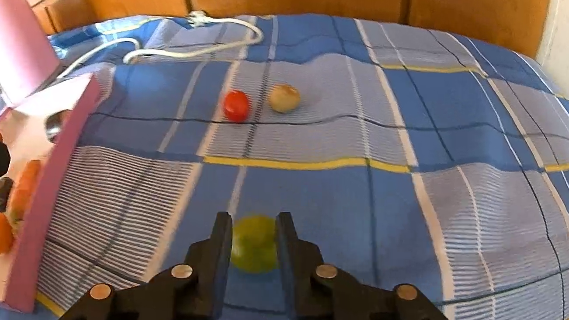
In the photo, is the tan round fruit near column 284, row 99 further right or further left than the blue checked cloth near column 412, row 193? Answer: left
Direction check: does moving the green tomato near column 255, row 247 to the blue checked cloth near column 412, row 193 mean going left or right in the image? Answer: right
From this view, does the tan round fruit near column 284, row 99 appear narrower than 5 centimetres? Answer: Yes.
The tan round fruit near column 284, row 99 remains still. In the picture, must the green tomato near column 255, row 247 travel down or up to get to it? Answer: up
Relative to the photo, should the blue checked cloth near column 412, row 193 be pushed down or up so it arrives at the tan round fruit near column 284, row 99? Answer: up
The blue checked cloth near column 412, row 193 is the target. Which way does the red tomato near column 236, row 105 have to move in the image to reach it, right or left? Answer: right
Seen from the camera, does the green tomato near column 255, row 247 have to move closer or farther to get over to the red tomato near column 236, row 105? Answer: farther
